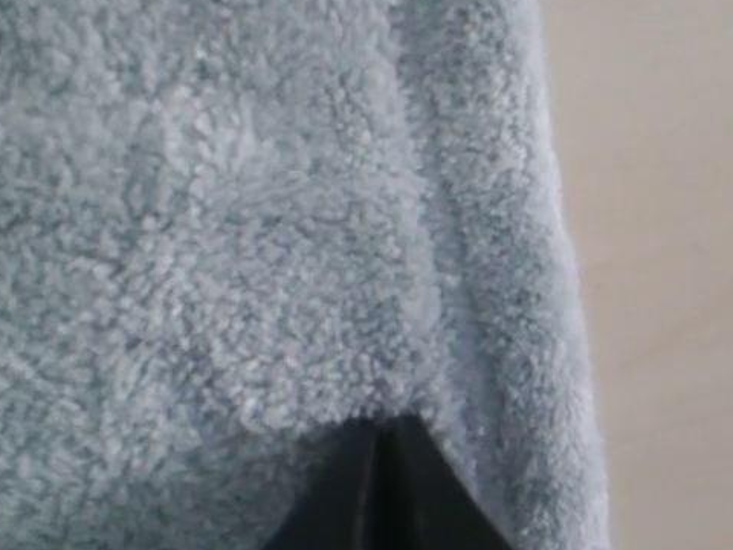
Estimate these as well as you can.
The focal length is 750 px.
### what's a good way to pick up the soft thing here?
pinch a fold or the edge and lift

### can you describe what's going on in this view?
a fluffy grey cloth, probably a towel, fills most of the view, with a thick hemmed edge running down its right side. it's lying on a plain pale beige surface that looks like light wood. the dark tips of the gripper poke in at the bottom, right up against the cloth.

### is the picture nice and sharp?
no, it's a bit soft and blurry

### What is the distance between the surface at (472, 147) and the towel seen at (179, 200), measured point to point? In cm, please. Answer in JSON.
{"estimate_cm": 4.5}

